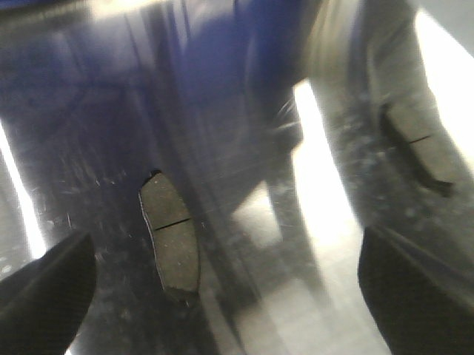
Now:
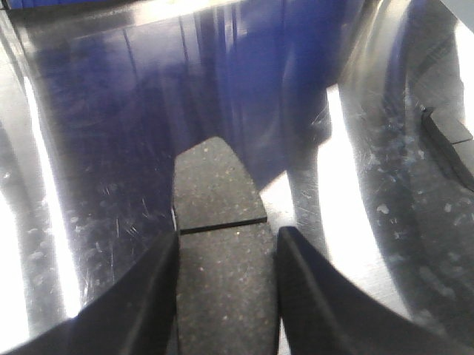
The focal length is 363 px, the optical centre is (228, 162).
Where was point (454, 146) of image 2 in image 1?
[411, 145]
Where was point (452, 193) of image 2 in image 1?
[412, 195]
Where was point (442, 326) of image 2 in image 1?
hidden
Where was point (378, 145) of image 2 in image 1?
[337, 149]
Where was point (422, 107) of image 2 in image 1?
[380, 103]
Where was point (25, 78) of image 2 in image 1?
out of view
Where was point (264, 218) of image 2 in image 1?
moved
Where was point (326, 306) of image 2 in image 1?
on the gripper
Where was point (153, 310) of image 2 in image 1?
on the gripper
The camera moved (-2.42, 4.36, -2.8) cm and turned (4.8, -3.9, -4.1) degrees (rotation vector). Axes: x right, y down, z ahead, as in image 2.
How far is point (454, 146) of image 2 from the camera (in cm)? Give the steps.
In image 1: (411, 145)
Lens distortion: small
Without the rotation = (411, 145) rotated by (-4.8, 3.9, 4.1) degrees = (443, 190)
Parallax in y = 190 − 146 = 44 px
Pixels from centre = 190 − 162 = 28 px
Depth = (focal length × move down − pixels from centre × move ahead) ÷ parallax = (363 × 4.36 − 28 × (-2.8)) ÷ 44 = (1582.68 − (-78.4)) ÷ 44 = 1661.08 ÷ 44 = 37.8 cm
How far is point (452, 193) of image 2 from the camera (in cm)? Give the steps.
In image 1: (412, 195)
Lens distortion: small
Without the rotation = (412, 195) rotated by (-4.8, 3.9, 4.1) degrees = (443, 243)
Parallax in y = 243 − 193 = 50 px
Pixels from centre = 243 − 162 = 81 px
Depth = (focal length × move down − pixels from centre × move ahead) ÷ parallax = (363 × 4.36 − 81 × (-2.8)) ÷ 50 = (1582.68 − (-226.8)) ÷ 50 = 1809.48 ÷ 50 = 36.2 cm
